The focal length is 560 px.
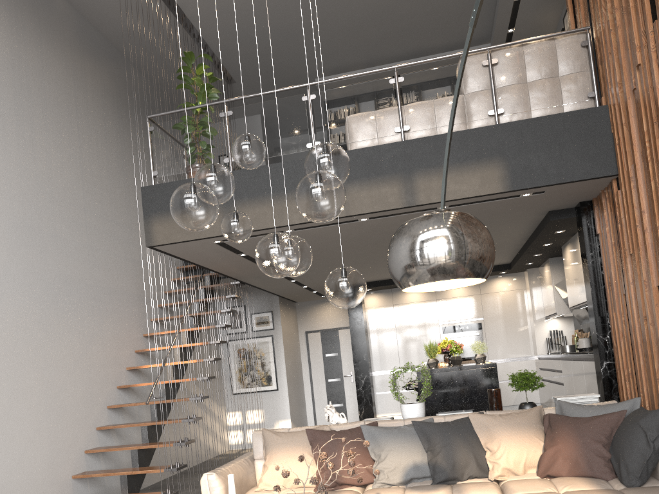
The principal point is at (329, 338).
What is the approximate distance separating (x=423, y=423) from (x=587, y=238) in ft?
8.84

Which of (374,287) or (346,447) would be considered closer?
(346,447)

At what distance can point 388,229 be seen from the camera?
585cm

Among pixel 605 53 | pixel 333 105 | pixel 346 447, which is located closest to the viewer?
pixel 346 447

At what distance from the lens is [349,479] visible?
4.18 meters

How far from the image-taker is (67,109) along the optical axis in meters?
6.50

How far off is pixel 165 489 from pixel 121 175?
4134 millimetres

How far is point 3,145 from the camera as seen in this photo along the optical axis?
5421 millimetres

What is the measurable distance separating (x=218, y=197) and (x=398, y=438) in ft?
7.39

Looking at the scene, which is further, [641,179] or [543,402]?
[543,402]

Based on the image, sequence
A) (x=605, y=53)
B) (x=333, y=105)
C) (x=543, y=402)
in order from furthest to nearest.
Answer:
(x=543, y=402) > (x=333, y=105) > (x=605, y=53)

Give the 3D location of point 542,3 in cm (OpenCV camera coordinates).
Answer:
(279, -439, 738)

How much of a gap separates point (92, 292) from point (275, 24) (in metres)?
4.34

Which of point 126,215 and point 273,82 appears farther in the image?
point 273,82

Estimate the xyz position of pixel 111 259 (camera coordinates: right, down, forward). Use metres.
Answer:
(-2.72, -0.99, 7.04)

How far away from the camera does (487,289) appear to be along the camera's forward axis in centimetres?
947

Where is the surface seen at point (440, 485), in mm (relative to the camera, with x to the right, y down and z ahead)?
(768, 1019, 3894)

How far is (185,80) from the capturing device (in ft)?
19.3

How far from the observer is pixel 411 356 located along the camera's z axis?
9674 millimetres

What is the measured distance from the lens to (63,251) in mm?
6132

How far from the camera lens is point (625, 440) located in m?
3.58

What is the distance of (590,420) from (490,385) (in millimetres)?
2511

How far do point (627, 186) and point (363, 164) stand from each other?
2197 mm
